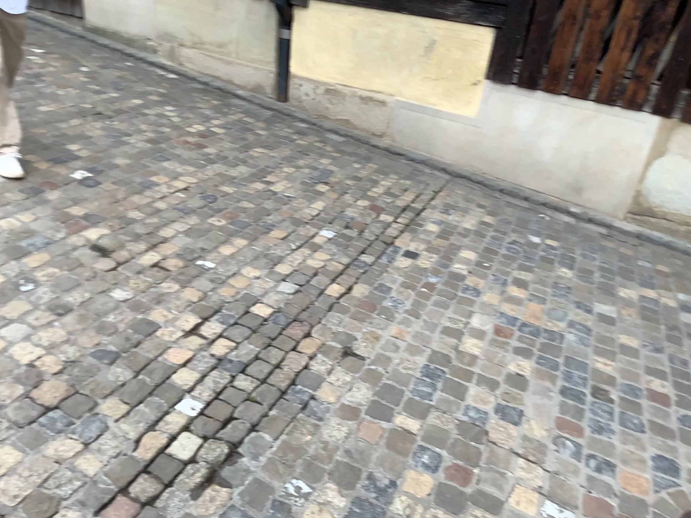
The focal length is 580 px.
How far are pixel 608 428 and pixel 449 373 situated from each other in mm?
589

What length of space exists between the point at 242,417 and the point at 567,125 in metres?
3.09

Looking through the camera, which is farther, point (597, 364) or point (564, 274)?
point (564, 274)

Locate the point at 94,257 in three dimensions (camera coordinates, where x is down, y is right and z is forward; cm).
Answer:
(-1, -107, 247)

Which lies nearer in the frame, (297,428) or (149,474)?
(149,474)

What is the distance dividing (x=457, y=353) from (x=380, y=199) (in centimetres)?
151

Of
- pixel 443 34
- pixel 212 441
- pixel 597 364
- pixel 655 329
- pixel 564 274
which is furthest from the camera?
pixel 443 34

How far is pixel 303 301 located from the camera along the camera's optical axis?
2503 mm

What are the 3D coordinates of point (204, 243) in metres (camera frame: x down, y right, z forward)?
(-0.07, -0.67, 2.76)

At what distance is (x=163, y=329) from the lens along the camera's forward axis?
7.05ft

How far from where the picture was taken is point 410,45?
14.0 feet

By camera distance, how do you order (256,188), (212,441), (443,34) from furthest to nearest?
(443,34) > (256,188) > (212,441)

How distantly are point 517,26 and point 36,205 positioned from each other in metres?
3.14

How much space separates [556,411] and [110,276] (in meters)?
1.81

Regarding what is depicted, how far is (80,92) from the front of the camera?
441 cm

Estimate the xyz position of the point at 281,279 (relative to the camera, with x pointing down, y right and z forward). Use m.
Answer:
(0.09, -0.29, 2.62)

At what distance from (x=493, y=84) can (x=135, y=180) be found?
2.48 meters

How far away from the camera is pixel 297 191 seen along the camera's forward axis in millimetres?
3520

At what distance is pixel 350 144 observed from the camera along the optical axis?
14.9ft

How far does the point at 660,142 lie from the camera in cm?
371

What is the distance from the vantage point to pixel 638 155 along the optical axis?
3.79 m

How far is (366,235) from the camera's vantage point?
3171mm

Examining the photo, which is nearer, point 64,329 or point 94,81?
point 64,329
